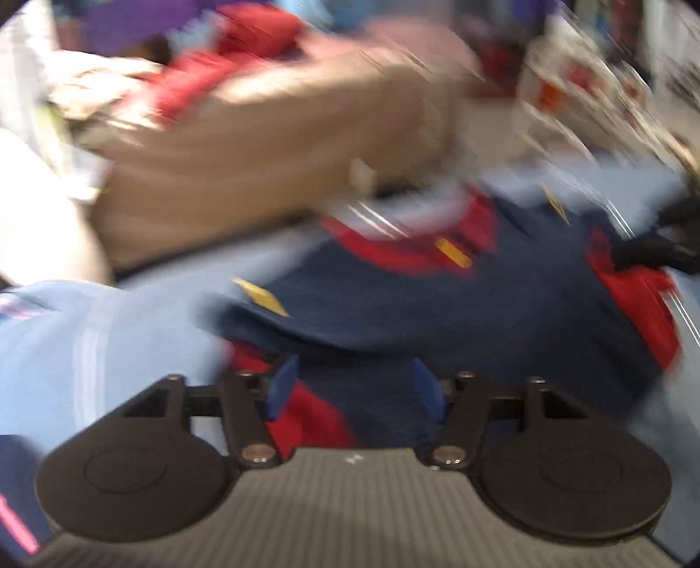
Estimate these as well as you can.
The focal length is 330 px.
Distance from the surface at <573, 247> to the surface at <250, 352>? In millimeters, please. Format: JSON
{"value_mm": 308}
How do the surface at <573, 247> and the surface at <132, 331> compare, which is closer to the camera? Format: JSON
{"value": "surface at <132, 331>"}
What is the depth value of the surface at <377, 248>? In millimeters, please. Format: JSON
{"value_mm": 271}
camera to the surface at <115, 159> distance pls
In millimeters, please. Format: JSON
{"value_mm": 655}
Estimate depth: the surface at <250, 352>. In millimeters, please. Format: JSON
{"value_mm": 206}
